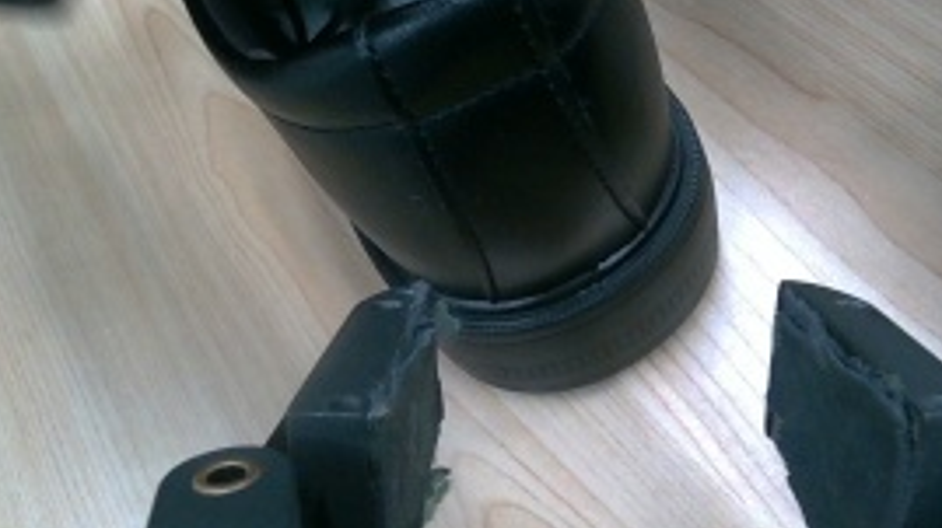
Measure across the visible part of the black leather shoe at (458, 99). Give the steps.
Real size ≈ 6.2 cm
Endpoints: (302, 160), (645, 28)
Size in pixels = √((645 - 302)² + (160 - 28)²) = 368 px
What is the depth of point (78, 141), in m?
0.26
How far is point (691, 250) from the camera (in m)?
0.16
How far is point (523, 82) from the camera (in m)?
0.11
